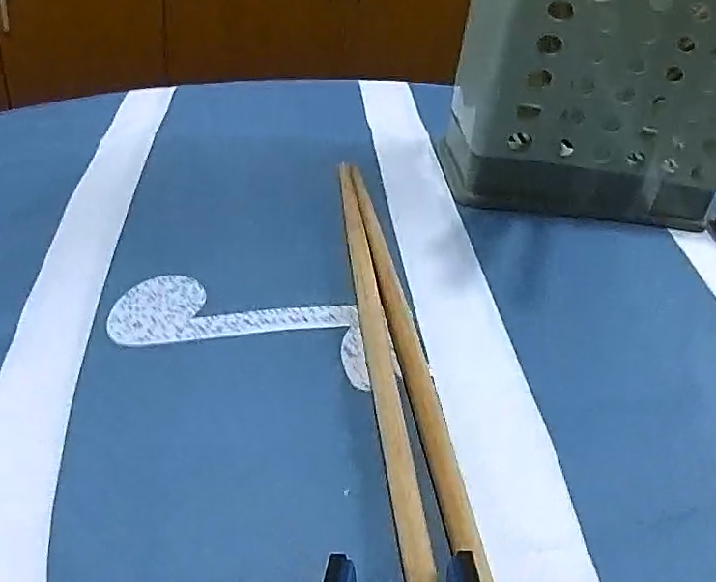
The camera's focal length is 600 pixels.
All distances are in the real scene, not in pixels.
The spot at (6, 408) and the spot at (321, 19) are 127.8 cm apart.
The 3D distance between the spot at (18, 271) and the spot at (10, 558) comes to 11.7 cm.
The depth of the spot at (233, 71) is 129.3 cm.
From the viewpoint of this photo, the spot at (6, 408) is 15.2 cm away.
Between the spot at (321, 19) and the spot at (18, 271), the object deeper in the scene is the spot at (321, 19).
The spot at (634, 134) lies at roughly 22.6 cm from the camera.
The picture puts the spot at (10, 558) at a depth of 11.8 cm.
In this image, the depth of the spot at (393, 315) is roughly 18.8 cm.
